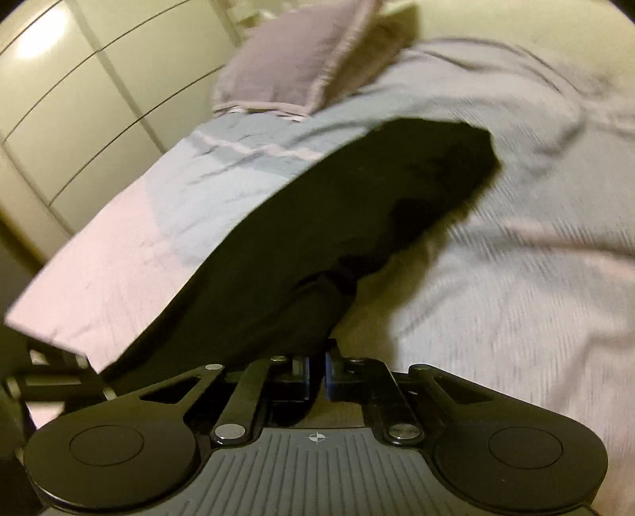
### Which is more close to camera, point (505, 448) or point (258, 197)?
point (505, 448)

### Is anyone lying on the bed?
No, nobody is lying on the bed.

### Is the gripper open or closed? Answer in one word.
Closed

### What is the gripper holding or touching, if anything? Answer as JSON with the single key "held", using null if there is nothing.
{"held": "black cloth"}

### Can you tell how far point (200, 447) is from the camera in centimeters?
5.2 cm

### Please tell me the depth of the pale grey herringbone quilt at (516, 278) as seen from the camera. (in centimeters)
18.1 cm

